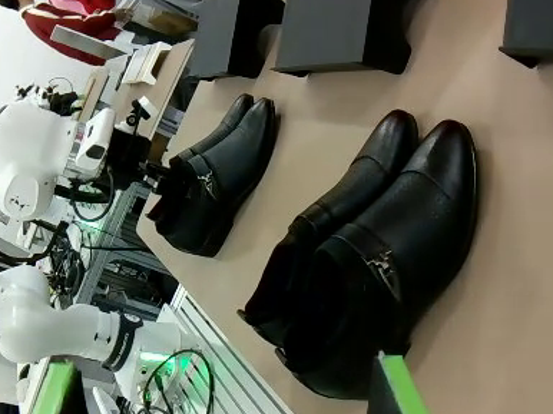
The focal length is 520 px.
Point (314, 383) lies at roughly 17 inches from the camera.
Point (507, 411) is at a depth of 13 inches.
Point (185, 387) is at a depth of 39 inches.
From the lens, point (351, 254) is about 17 inches away.
